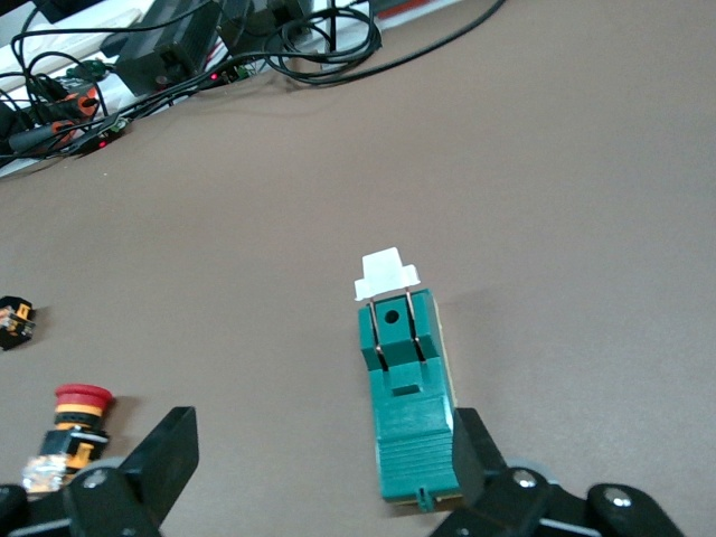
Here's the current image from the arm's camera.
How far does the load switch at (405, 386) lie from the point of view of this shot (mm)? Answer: 236
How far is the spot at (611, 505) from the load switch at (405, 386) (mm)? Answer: 145
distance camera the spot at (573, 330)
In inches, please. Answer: 10.1
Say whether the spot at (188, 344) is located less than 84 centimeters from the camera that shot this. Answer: yes
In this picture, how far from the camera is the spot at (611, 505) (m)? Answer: 0.094
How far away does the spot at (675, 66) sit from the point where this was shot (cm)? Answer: 34.7
